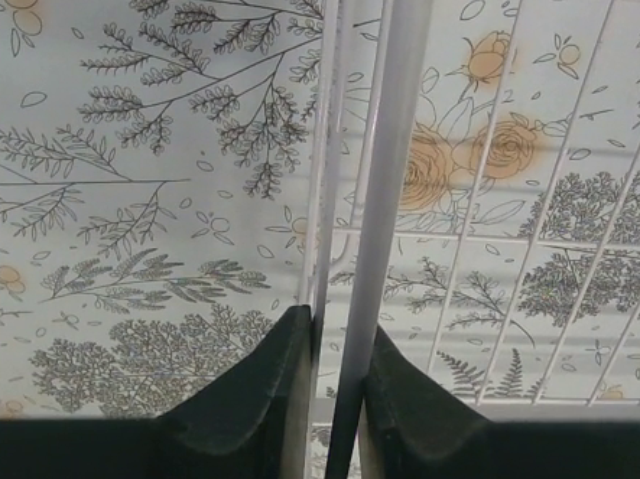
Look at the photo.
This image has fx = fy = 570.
| camera distance difference point 405,264 vs point 582,132 | 3.7 cm |
| point 122,349 distance from point 192,178 | 11.3 cm |
| distance from camera to point 77,351 | 29.8 cm |
| point 26,165 camera depth | 23.7 cm |
